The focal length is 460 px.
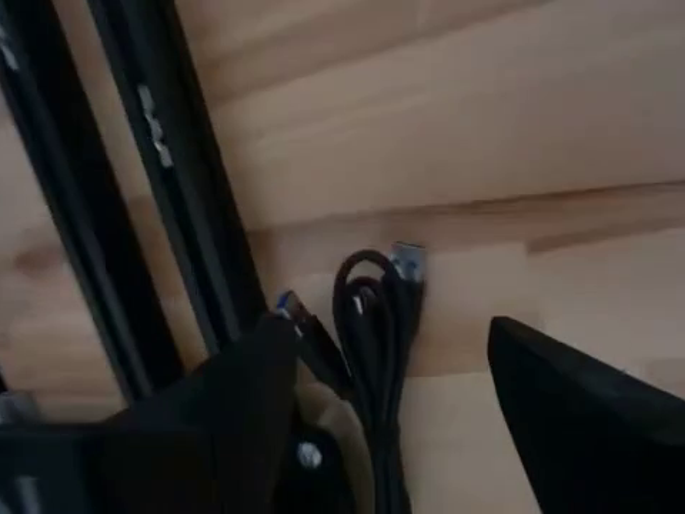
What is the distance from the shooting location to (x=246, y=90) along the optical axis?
158 millimetres

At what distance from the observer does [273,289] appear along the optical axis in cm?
17.7

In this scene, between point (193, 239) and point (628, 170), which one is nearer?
point (628, 170)

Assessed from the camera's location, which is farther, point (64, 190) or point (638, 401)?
point (64, 190)

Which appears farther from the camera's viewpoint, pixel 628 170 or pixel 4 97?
pixel 4 97

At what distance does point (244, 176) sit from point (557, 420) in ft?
0.42

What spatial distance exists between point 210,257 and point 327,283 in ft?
0.14

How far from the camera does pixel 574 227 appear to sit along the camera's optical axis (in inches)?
5.25

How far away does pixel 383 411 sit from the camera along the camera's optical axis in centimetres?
15.4

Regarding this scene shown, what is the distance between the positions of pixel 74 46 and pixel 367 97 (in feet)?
0.36

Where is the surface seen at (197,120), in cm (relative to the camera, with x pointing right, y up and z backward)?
(-5.0, 4.7, -16.1)

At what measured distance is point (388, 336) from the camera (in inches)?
5.82

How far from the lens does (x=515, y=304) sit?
14.6cm

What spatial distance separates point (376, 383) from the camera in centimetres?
15.1

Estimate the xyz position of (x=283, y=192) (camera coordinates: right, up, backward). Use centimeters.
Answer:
(-2.1, 2.3, -16.4)

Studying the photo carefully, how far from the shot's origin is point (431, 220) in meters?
0.15

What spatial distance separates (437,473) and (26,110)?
20.3 cm
